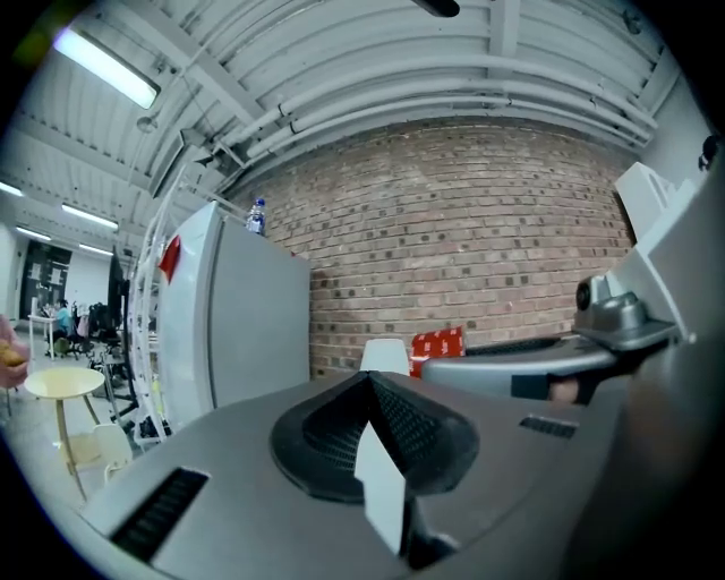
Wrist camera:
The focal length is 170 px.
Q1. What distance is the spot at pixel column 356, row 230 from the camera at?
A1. About 90.1 cm.

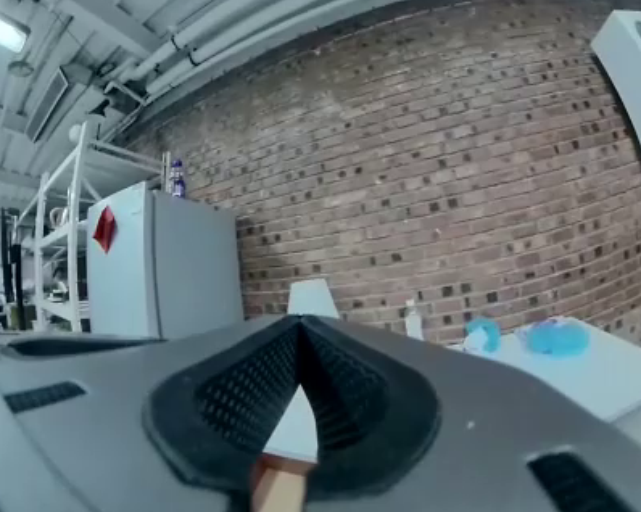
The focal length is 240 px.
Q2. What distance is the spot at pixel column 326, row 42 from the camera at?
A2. About 104.6 cm.

